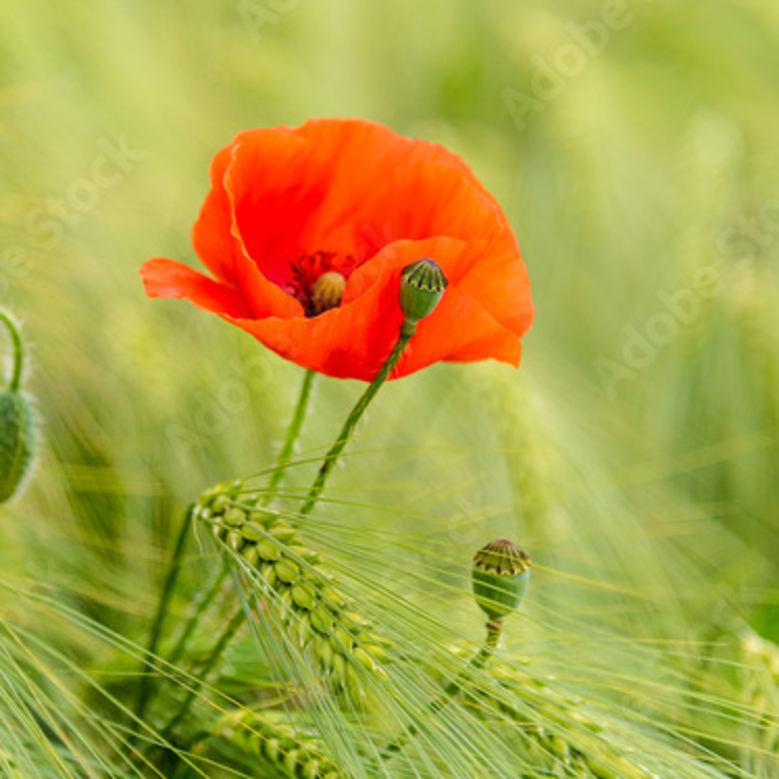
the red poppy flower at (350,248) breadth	6 cm.
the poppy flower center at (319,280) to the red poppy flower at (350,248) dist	1 cm.
